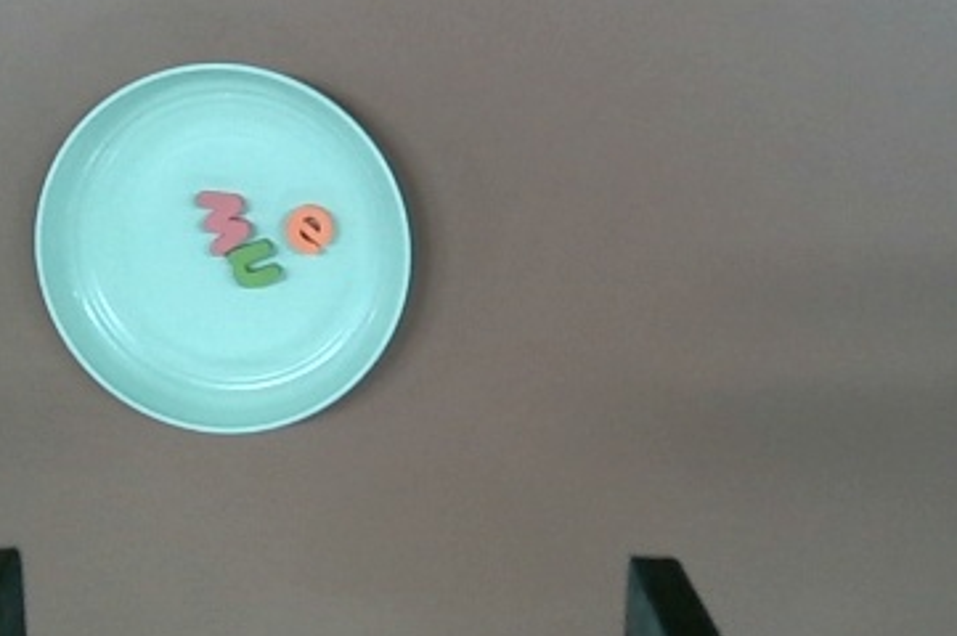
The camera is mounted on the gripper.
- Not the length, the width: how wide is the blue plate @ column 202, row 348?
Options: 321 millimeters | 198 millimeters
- 198 millimeters
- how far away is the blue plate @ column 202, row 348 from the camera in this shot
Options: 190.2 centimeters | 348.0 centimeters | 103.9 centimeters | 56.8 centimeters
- 56.8 centimeters
